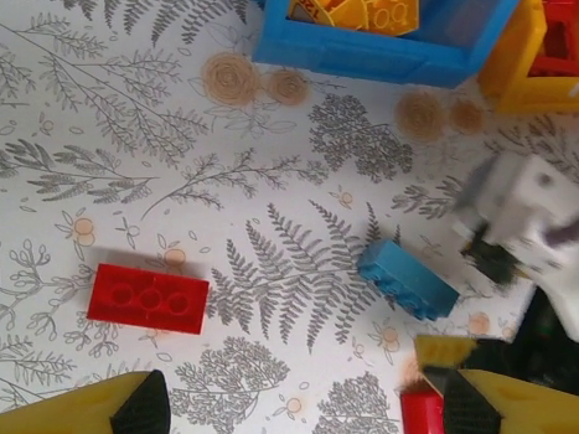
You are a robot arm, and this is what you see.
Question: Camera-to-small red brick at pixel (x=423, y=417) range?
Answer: 32 centimeters

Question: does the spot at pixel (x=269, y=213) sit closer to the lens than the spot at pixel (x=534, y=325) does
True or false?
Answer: false

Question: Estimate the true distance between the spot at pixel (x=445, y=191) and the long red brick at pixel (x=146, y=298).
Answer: 23 centimeters

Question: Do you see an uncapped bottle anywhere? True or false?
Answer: false

